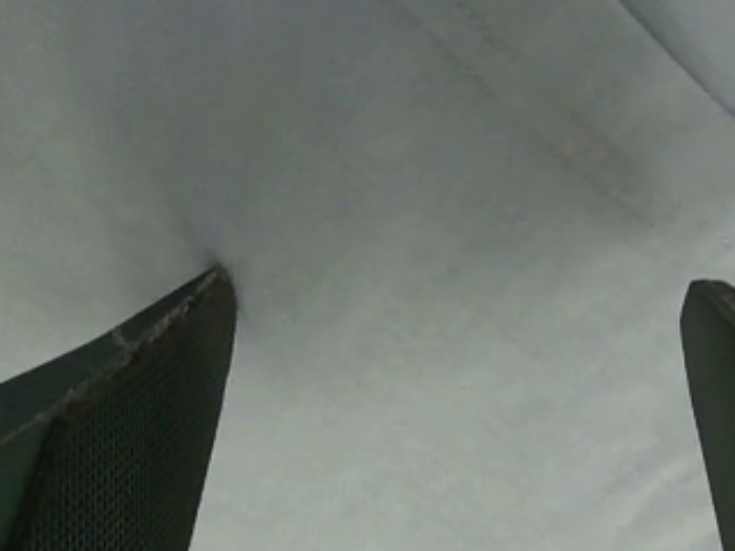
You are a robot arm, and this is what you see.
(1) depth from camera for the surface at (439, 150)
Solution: 14.5 centimetres
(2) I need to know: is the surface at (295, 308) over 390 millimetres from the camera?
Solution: no
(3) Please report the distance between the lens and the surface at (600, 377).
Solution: 18.0 centimetres
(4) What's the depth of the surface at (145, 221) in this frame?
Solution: 14.8 centimetres
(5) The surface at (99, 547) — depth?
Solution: 10.3 centimetres
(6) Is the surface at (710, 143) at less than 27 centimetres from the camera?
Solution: yes
